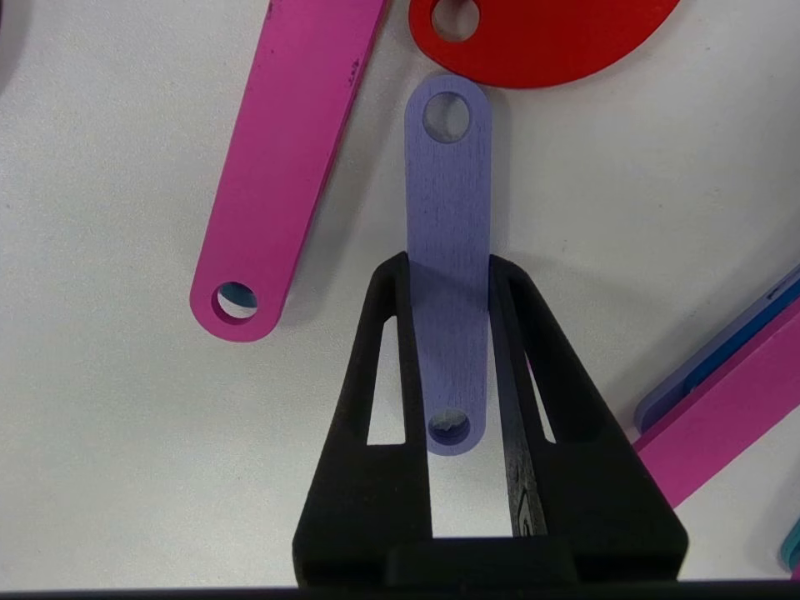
Judging by the image, how wide do you think the purple bar is?
Options: 3.1 centimetres | 1.7 centimetres
1.7 centimetres
What size is the purple bar along its longest edge?
Options: 18.3 centimetres | 39.3 centimetres | 84.6 centimetres | 8.5 centimetres
8.5 centimetres
What's the straight distance from the purple bar at pixel (449, 208) over to the red curve at pixel (541, 42)?
Options: 1.8 centimetres | 3.7 centimetres | 7.6 centimetres | 0.9 centimetres
3.7 centimetres
